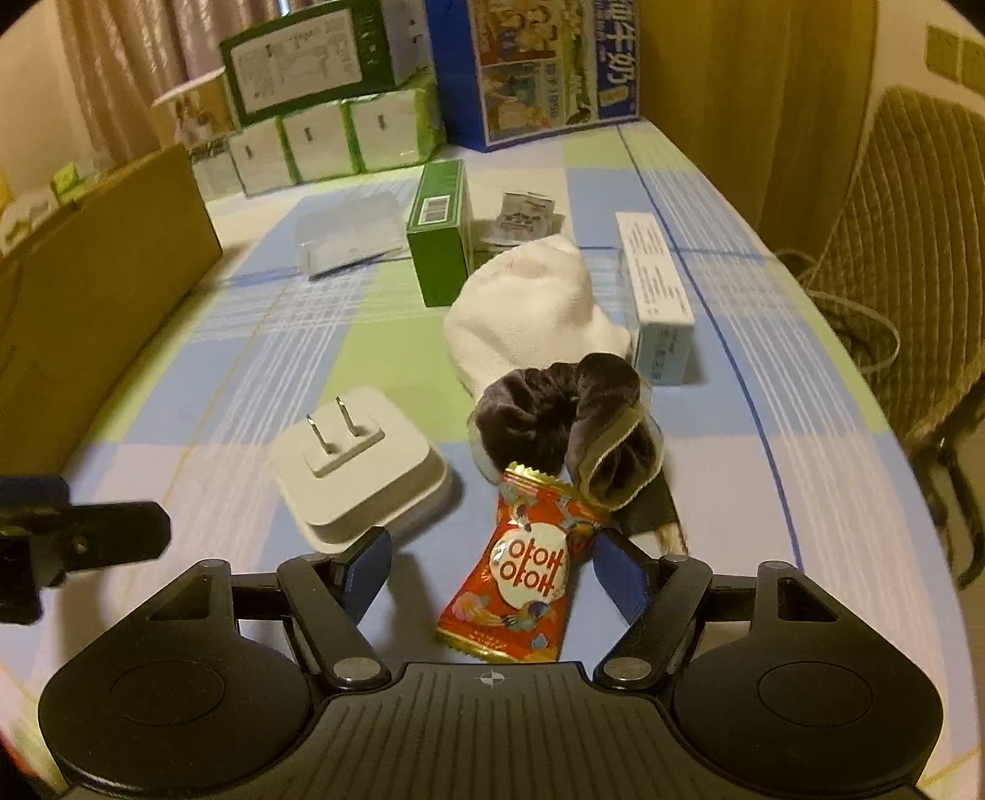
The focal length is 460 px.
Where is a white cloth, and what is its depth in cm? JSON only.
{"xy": [524, 309], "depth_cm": 20.5}
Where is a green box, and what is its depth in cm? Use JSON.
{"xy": [439, 226], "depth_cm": 24.2}
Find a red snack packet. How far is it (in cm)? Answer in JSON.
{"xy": [508, 612], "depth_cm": 13.2}
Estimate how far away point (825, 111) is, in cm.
51.4
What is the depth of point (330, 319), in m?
0.287
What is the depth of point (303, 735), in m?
0.043
